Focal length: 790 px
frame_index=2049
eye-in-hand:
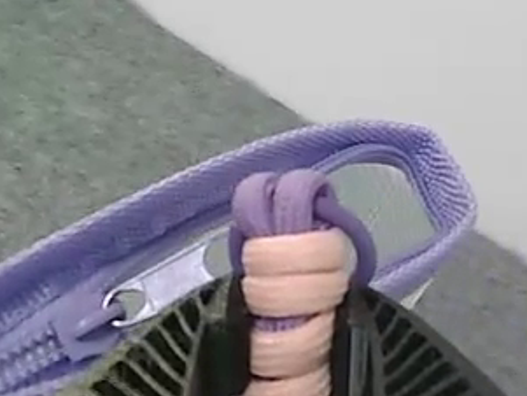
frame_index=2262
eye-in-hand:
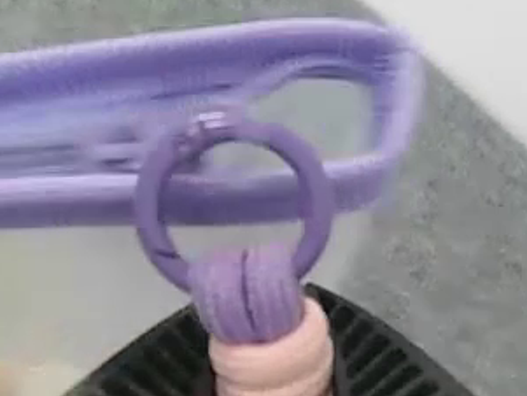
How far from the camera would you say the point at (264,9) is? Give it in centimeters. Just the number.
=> 47.0
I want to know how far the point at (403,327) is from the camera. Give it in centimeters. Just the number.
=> 38.0
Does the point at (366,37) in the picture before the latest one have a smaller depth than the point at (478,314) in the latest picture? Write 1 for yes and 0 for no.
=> 0
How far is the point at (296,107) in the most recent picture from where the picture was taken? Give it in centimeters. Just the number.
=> 43.5
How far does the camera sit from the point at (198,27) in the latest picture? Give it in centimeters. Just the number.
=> 43.9
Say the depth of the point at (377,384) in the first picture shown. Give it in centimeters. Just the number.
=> 10.5
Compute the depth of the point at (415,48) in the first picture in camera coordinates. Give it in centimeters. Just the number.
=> 47.6
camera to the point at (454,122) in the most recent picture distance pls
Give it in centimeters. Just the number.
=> 48.1
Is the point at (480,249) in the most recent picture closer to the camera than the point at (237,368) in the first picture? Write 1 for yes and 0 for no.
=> 0
